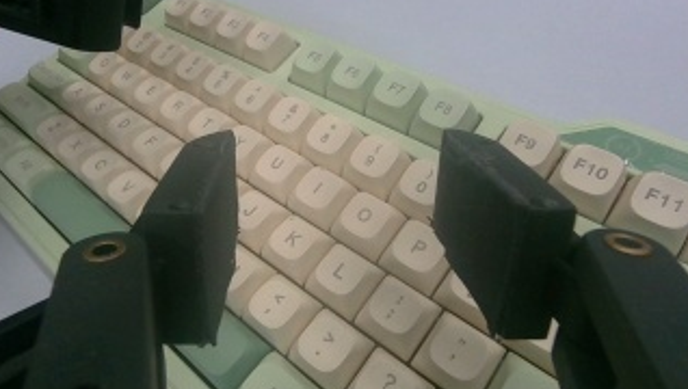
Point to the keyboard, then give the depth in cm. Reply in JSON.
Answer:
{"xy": [334, 74], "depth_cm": 17.6}

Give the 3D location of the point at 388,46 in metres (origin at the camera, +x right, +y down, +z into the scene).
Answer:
(0.022, -0.076, 0.240)

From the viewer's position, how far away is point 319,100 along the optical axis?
0.593ft

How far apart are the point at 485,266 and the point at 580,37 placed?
0.616 feet

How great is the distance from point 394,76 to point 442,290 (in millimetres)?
78

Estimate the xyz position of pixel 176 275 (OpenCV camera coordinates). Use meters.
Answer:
(-0.027, 0.013, 0.075)

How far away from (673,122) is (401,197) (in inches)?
4.88

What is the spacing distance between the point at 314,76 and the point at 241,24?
49 mm

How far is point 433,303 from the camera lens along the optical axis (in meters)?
0.13

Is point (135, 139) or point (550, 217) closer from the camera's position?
point (550, 217)

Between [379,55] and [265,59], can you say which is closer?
[265,59]

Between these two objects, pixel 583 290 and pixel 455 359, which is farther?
pixel 455 359

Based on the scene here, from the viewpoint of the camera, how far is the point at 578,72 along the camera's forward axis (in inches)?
8.44

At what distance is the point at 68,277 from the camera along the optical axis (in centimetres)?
6.4

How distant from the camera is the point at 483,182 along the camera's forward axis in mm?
85

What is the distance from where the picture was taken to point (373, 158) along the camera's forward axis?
0.509 feet

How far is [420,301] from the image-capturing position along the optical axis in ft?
0.43

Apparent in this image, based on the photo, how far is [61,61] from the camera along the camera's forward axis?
22.2 centimetres
